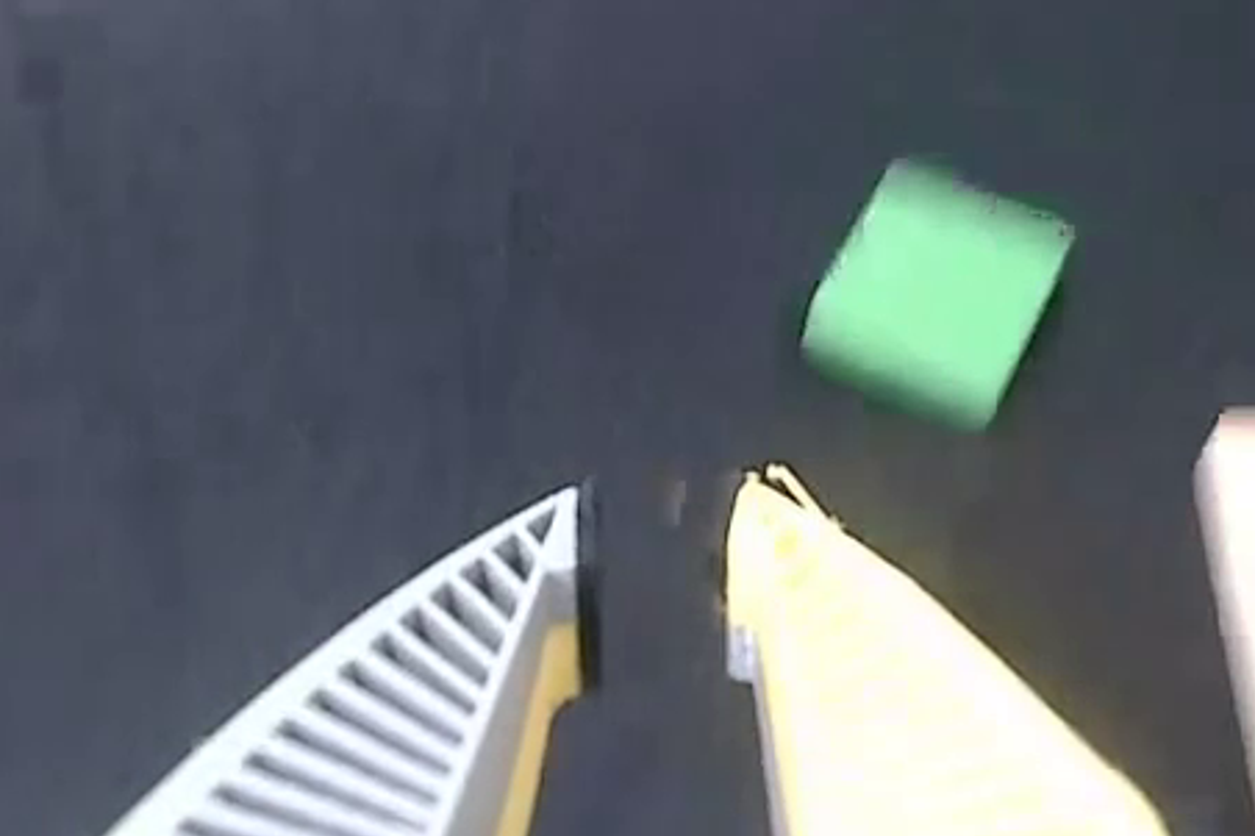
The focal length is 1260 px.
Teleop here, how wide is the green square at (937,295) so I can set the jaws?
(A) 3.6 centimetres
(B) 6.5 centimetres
(A)
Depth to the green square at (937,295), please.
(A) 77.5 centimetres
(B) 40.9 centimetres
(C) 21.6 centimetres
(C)
